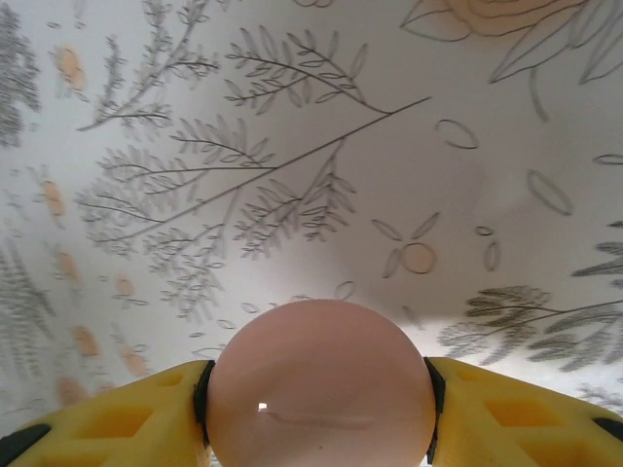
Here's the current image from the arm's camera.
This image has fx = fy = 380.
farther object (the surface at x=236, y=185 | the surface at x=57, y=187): surface at x=57, y=187
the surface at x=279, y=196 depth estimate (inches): 5
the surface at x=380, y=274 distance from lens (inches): 4
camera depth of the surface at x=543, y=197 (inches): 3
